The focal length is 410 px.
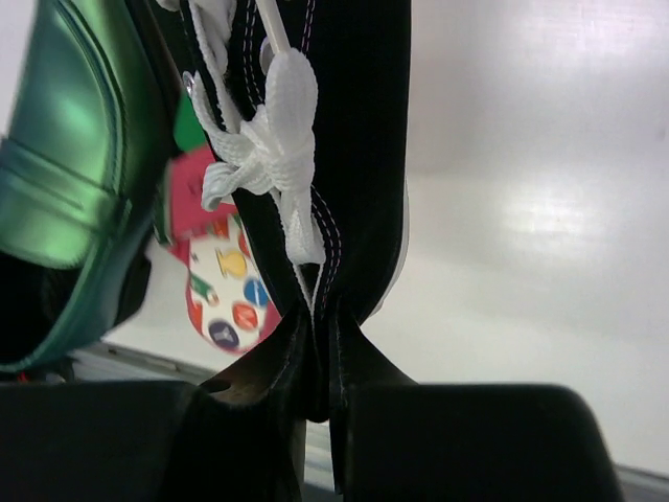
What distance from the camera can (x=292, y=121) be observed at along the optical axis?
109 millimetres

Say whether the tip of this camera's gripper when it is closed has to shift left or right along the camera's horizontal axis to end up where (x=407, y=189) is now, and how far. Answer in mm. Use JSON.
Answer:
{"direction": "right", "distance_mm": 51}

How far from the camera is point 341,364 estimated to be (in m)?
0.09

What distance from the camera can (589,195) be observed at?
23.7 cm

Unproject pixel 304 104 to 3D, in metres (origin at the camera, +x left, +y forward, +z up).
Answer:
(0.008, 0.109, 0.040)

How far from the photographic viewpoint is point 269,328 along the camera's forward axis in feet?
0.98

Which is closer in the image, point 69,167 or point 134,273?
point 69,167

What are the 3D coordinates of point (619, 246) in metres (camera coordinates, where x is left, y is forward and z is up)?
(-0.168, 0.243, 0.005)

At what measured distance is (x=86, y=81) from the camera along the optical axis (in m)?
0.24

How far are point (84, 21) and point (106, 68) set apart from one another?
0.03m

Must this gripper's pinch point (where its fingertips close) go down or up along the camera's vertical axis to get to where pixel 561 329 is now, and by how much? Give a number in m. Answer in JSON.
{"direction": "down", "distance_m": 0.032}

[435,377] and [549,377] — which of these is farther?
[435,377]

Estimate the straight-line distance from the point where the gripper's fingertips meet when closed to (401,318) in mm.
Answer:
169

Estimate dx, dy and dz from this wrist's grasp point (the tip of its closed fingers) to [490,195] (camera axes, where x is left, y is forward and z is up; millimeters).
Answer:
(-100, 104, 55)

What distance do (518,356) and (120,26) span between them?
0.33m

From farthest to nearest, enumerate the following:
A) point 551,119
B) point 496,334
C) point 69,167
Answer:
point 496,334
point 69,167
point 551,119

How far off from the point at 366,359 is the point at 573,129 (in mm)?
207

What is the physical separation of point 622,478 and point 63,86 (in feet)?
1.54

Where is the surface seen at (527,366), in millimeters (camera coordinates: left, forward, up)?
(-136, 293, -80)

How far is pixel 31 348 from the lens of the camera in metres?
0.31

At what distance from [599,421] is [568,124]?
212 millimetres

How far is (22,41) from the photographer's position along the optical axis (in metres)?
0.30

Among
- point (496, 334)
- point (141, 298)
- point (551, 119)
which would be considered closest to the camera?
point (551, 119)

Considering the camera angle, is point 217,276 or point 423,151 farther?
point 217,276

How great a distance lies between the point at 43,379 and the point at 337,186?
20.09 inches

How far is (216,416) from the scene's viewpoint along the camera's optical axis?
38 mm

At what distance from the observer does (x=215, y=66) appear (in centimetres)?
11.1
